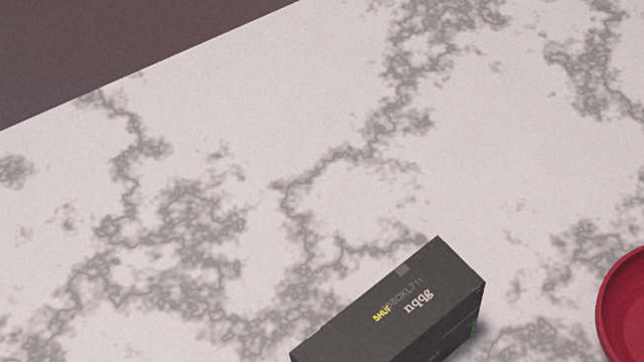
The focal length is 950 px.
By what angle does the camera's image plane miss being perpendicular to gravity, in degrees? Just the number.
31

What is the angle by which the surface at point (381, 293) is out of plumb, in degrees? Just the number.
90

